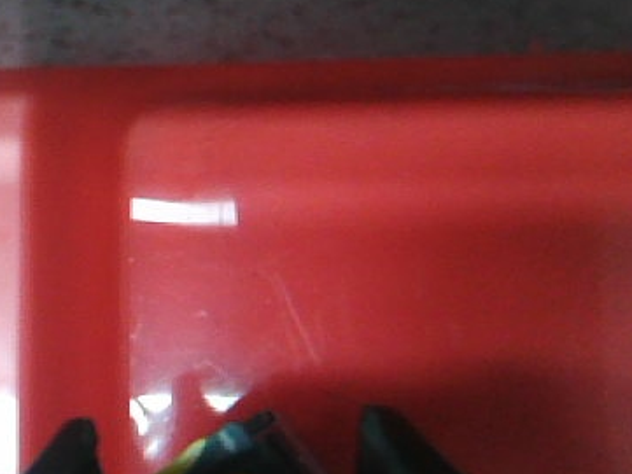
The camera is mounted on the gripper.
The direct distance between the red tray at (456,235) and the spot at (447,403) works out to 1.3 in.
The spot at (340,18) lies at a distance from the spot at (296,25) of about 0.3 in.
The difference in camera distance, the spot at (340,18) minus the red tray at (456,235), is -2.2 in.
